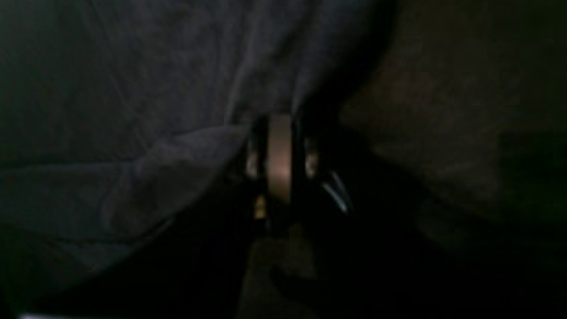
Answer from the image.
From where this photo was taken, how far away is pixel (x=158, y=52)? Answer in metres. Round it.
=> It's about 0.15 m away.
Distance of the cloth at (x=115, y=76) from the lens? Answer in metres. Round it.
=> Somewhere near 0.17 m.
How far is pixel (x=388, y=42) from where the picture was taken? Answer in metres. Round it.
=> Looks like 0.09 m.
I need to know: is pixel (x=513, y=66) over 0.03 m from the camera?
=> yes
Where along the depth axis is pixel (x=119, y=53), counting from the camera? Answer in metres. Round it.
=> It's roughly 0.17 m from the lens.
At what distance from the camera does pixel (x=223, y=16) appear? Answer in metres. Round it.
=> The depth is 0.13 m.
